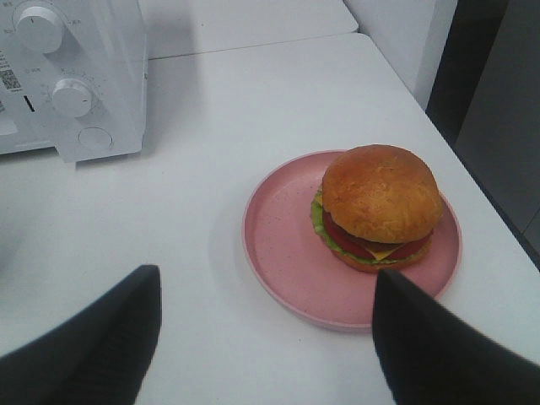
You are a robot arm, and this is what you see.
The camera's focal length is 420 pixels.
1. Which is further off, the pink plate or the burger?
The pink plate
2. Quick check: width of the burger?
100 mm
